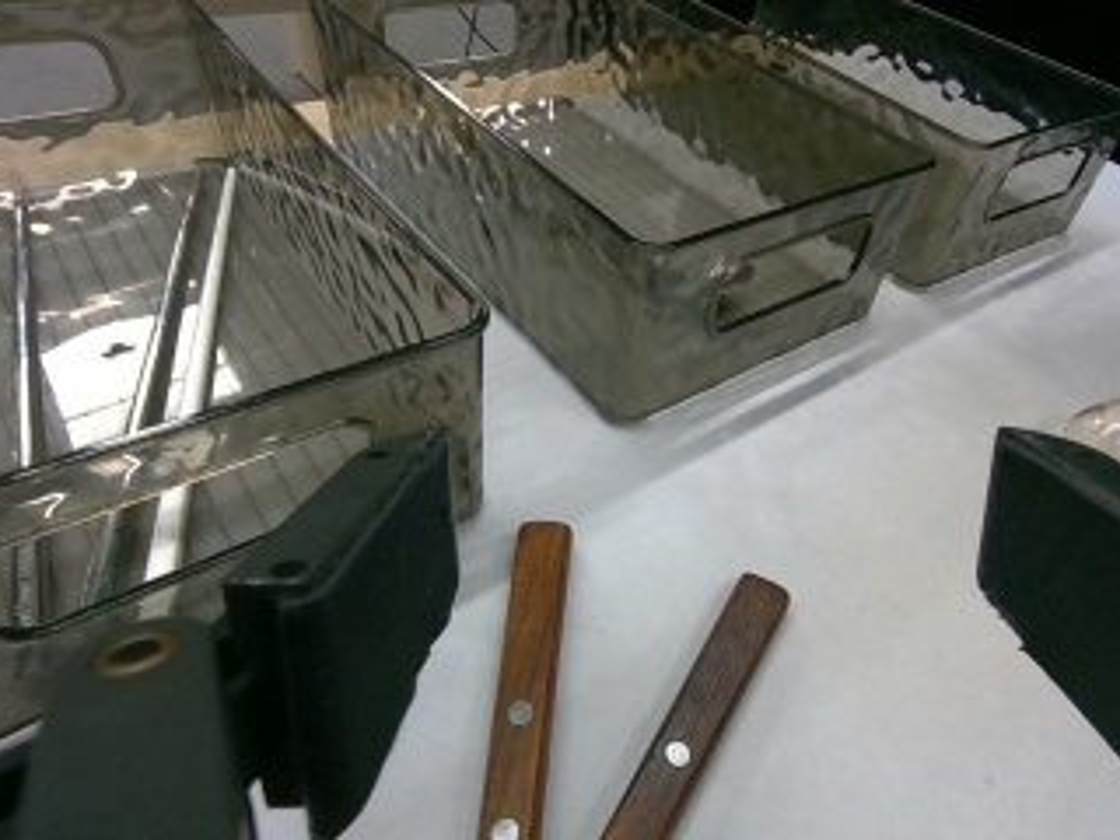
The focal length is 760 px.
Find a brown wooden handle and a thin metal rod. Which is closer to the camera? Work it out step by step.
Brown wooden handle: at (691, 733), depth ≈ 19.0 cm
Thin metal rod: at (148, 404), depth ≈ 24.9 cm
Depths: 19.0 < 24.9
Closer: brown wooden handle
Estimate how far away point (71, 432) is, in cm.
23.8
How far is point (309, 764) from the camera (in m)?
0.067
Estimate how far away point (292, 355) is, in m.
0.276
